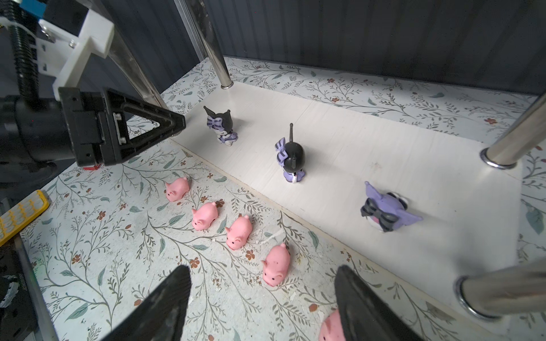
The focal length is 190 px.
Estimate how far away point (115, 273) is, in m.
0.310
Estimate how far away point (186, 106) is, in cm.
56.1
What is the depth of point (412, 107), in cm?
37.9
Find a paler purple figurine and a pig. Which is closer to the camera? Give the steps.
Paler purple figurine: at (384, 209), depth ≈ 18.2 cm
Pig: at (237, 233), depth ≈ 28.0 cm
Compare the depths: 18.2 < 28.0
Closer: paler purple figurine
